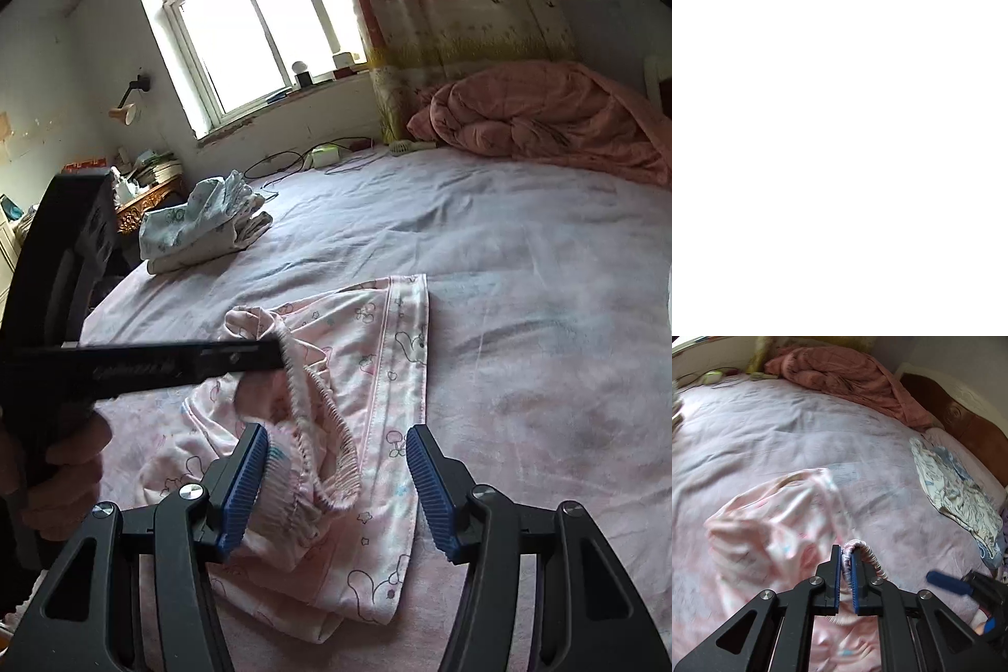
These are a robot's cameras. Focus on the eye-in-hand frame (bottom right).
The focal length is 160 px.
Compute the depth of the surface at (809, 558) in camera coordinates.
(A) 151 millimeters
(B) 274 millimeters
(C) 83 millimeters
Answer: A
Compute the depth of the surface at (836, 392) in camera coordinates.
(A) 1370 millimeters
(B) 654 millimeters
Answer: B
Compute the depth of the surface at (968, 466) in camera coordinates.
(A) 1075 millimeters
(B) 2049 millimeters
(C) 564 millimeters
Answer: C
Compute the depth of the surface at (875, 406) in camera coordinates.
(A) 1156 millimeters
(B) 413 millimeters
(C) 246 millimeters
(D) 691 millimeters
Answer: D
Compute the depth of the surface at (765, 434) in camera coordinates.
(A) 125 millimeters
(B) 452 millimeters
(C) 295 millimeters
(D) 192 millimeters
Answer: C
Compute the depth of the surface at (934, 438) in camera coordinates.
(A) 1014 millimeters
(B) 676 millimeters
Answer: B
